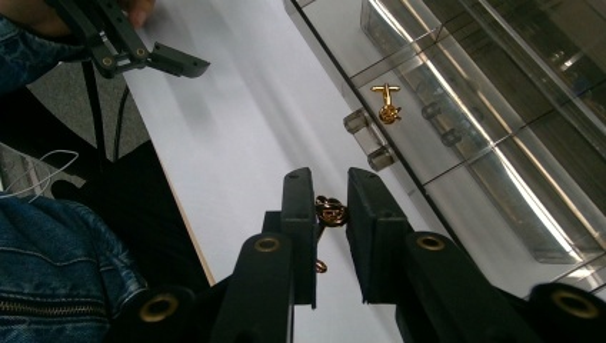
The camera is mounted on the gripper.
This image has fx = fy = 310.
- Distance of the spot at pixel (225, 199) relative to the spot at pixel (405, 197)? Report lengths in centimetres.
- 14.5 centimetres
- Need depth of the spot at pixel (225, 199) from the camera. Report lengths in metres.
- 0.258 metres
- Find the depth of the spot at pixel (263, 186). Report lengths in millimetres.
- 257 millimetres
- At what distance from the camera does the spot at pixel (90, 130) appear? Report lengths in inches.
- 42.7 inches
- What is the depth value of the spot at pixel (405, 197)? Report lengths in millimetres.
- 242 millimetres
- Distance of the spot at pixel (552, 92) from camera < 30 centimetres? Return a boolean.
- true
